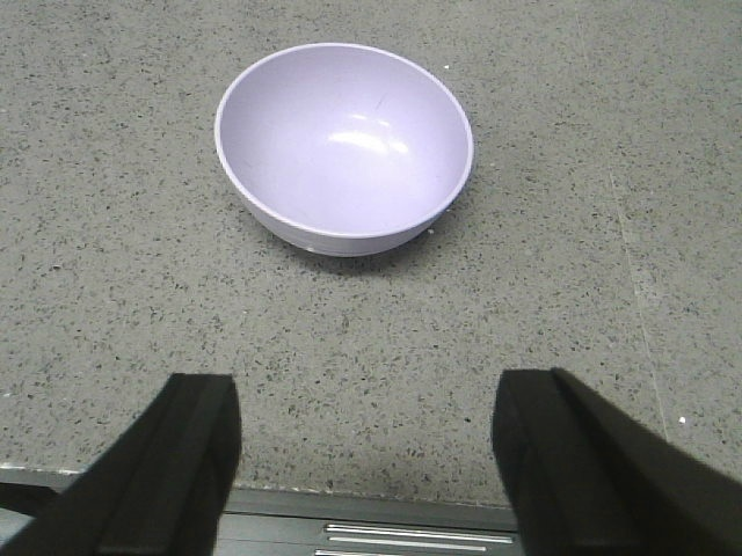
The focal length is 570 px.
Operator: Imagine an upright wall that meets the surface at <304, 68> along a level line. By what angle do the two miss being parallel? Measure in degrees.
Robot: 31
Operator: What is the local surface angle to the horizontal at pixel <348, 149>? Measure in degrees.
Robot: 12
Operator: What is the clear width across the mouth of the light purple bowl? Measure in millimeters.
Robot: 127
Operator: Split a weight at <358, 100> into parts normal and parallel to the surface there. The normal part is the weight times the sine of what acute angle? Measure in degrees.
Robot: 37
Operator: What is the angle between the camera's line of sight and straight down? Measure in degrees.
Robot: 30
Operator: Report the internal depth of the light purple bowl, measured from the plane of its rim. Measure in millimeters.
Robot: 44
